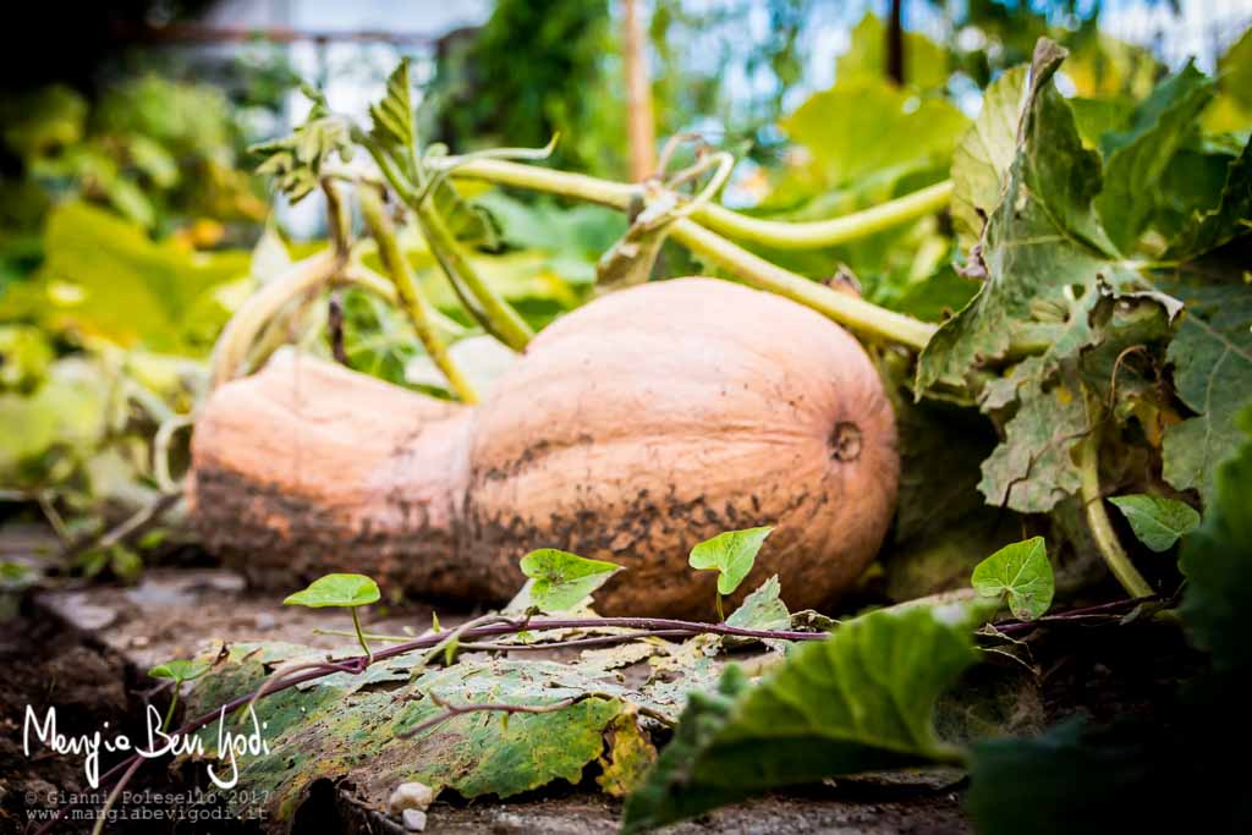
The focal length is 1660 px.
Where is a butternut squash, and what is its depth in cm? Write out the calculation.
Position in the image: (570, 459)
Opposite edges: (190, 488), (895, 433)
Size in pixels = sqrt((895 - 190)**2 + (488 - 433)**2) = 707 px
Actual size ~ 30.2 cm
Distance from the camera = focal length * actual size / size in pixels = 1660 * 30.2 / 707 = 70.9 cm
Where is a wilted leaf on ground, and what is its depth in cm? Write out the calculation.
Position in the image: (435, 752)
Opposite edges: (203, 734), (642, 737)
Size in pixels = sqrt((642 - 203)**2 + (737 - 734)**2) = 439 px
Actual size ~ 14.7 cm
Distance from the camera = focal length * actual size / size in pixels = 1660 * 14.7 / 439 = 55.6 cm
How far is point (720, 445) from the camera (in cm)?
67.5
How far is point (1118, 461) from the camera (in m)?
0.662
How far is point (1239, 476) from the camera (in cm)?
42.3
